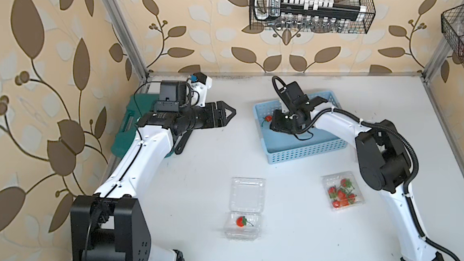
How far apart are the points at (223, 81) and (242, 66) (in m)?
0.099
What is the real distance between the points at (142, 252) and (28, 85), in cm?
50.1
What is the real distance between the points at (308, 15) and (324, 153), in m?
0.445
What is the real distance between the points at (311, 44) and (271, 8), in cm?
32.9
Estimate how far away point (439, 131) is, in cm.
106.7
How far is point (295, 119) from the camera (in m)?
0.803
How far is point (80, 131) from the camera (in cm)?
88.7
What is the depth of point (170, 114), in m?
0.630
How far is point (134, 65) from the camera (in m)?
1.220
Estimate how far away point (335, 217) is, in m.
0.864
